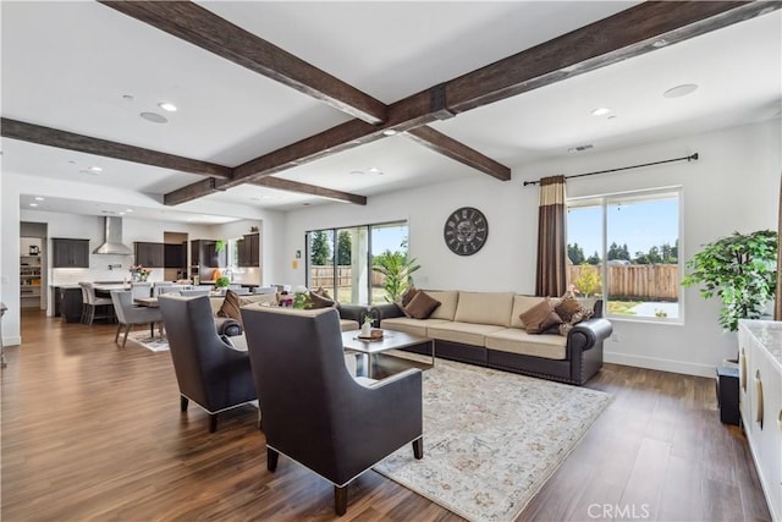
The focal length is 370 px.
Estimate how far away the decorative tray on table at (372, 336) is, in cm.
433.2
